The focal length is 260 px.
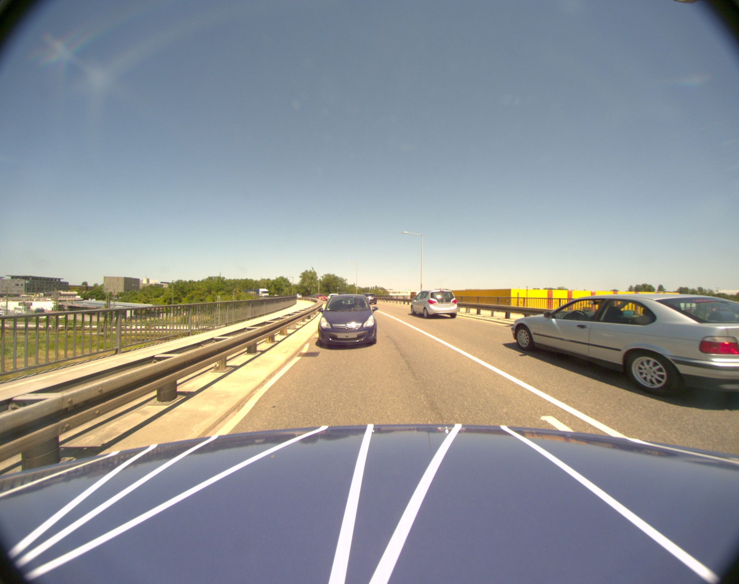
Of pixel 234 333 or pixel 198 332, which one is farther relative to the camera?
pixel 234 333

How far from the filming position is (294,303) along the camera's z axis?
90.5ft

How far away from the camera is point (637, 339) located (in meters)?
3.79

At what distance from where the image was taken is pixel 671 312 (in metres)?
3.49

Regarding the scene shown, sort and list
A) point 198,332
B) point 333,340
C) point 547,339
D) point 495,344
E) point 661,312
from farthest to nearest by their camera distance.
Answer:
point 198,332 → point 495,344 → point 333,340 → point 547,339 → point 661,312

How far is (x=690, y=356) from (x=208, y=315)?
11.1 metres

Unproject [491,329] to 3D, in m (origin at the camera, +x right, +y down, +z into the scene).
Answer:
(5.00, 1.41, 10.73)

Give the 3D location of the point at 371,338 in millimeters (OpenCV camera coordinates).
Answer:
(9, 1261, 7438)

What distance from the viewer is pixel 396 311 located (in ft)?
68.9

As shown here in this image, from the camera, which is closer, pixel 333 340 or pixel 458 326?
pixel 333 340

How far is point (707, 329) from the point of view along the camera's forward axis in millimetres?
3153

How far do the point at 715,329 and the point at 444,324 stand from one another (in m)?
9.69

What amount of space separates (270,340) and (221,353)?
7.83 feet

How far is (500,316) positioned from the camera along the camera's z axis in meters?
14.7

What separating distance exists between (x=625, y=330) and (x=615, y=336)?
39cm

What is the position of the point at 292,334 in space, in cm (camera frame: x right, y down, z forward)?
(-288, 147, 950)

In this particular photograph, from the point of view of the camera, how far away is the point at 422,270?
105 feet

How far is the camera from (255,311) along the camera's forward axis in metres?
13.5

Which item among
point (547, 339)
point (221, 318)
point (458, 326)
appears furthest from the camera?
point (458, 326)

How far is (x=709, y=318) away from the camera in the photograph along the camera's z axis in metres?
3.07

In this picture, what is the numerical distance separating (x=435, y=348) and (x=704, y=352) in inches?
196

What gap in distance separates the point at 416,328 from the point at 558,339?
6.43 metres

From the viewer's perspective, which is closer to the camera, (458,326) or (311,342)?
(311,342)
